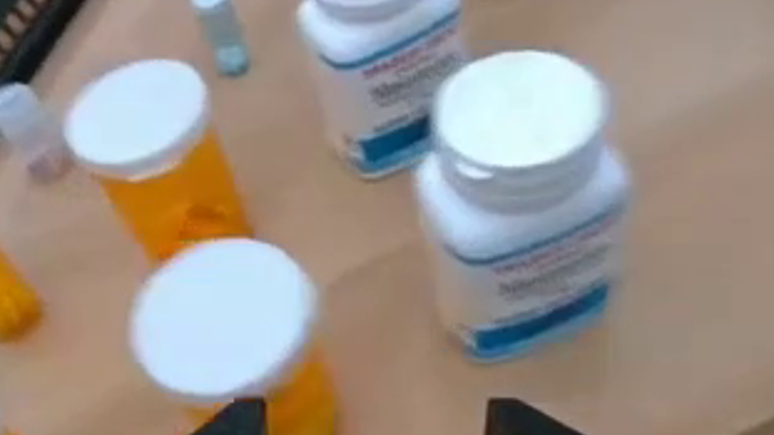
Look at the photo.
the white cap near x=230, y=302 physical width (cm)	4.4
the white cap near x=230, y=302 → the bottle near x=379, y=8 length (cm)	10.6
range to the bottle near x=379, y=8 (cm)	23.9
